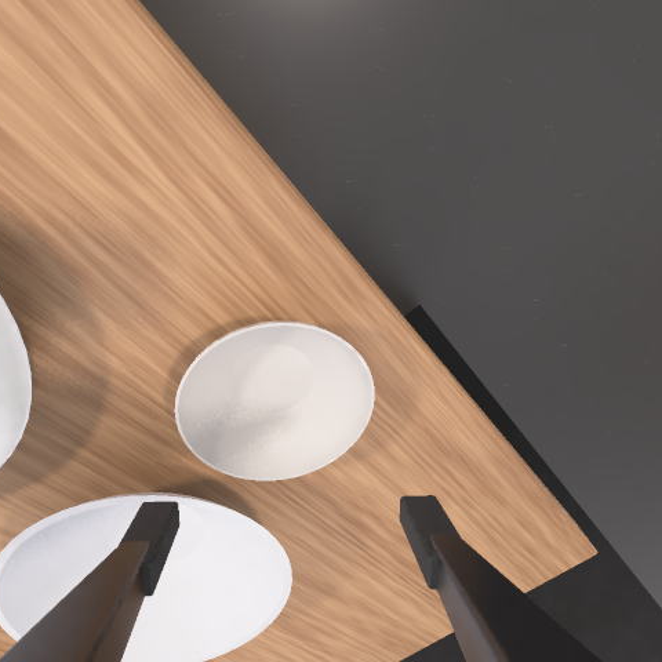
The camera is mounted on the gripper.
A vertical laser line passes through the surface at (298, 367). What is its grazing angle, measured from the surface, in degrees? 90 degrees.
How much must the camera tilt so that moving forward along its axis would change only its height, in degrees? 33 degrees.
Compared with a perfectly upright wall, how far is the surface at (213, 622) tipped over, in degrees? 47 degrees.
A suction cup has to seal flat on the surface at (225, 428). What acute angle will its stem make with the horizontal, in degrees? 52 degrees.
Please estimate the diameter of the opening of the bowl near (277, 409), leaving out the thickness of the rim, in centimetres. 8 cm.
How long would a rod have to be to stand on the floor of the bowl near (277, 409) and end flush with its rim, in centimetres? 2 cm.
